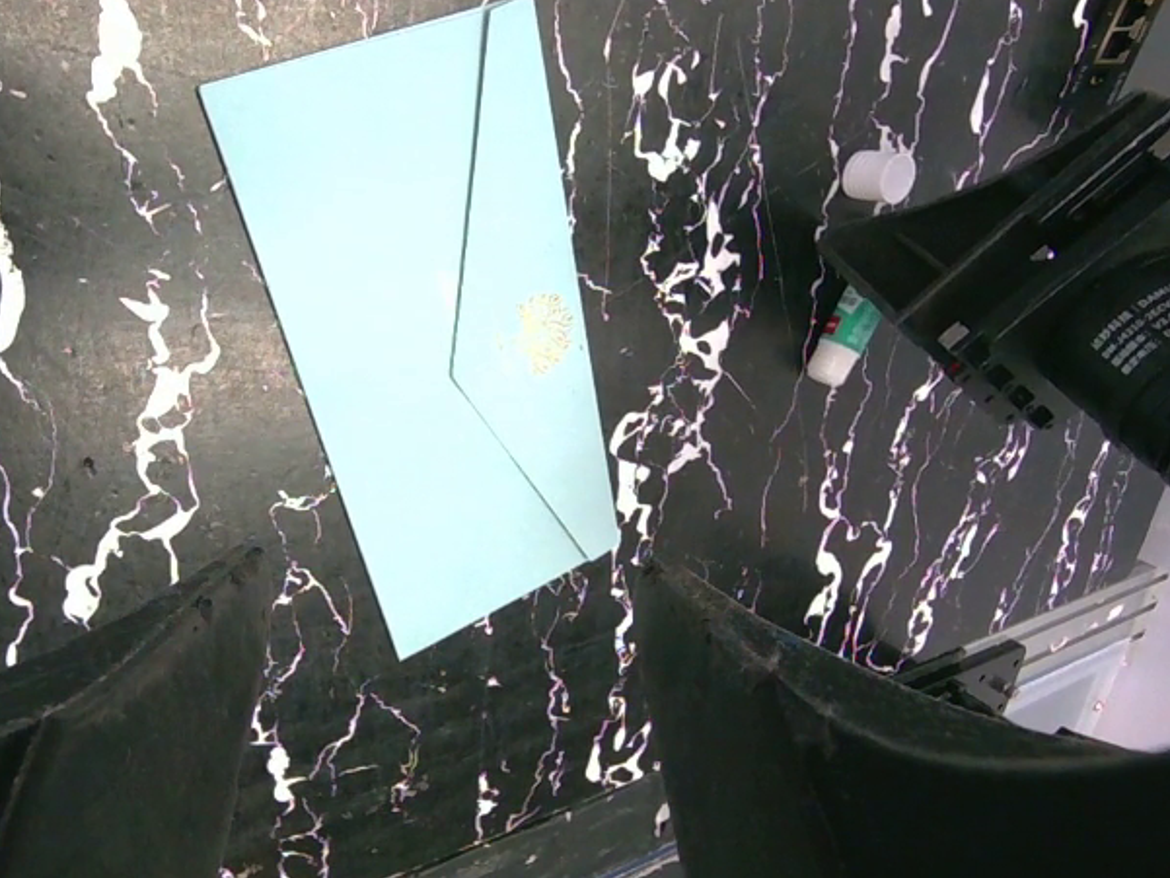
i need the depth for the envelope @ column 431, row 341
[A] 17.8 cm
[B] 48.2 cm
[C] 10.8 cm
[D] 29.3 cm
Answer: D
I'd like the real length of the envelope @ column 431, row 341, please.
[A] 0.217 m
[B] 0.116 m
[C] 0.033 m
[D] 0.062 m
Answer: A
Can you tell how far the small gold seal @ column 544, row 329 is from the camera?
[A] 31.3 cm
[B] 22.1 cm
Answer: A
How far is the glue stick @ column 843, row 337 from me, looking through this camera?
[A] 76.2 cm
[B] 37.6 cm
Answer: B
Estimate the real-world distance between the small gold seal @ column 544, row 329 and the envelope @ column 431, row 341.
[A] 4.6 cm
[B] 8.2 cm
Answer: A
